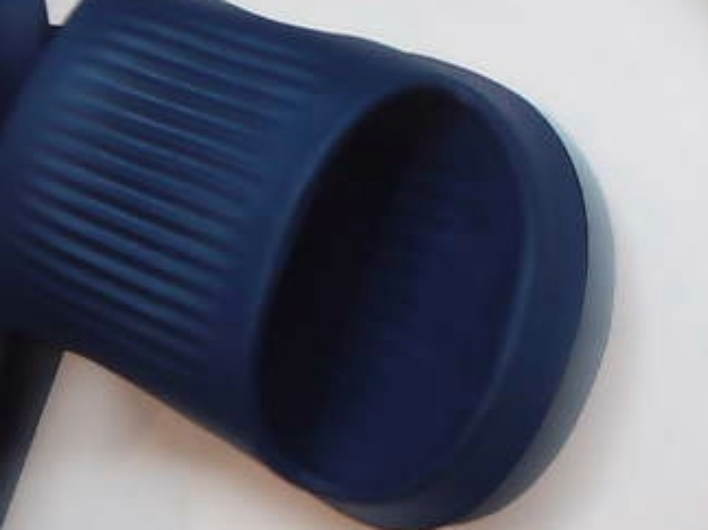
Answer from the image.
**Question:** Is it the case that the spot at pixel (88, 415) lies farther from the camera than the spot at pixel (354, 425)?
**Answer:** yes

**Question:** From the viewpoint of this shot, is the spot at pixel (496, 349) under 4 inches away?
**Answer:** no

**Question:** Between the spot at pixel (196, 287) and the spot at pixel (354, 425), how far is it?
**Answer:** approximately 1.8 inches

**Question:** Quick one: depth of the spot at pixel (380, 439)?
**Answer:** approximately 8.4 inches

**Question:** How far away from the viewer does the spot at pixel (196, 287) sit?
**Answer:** approximately 8.6 inches

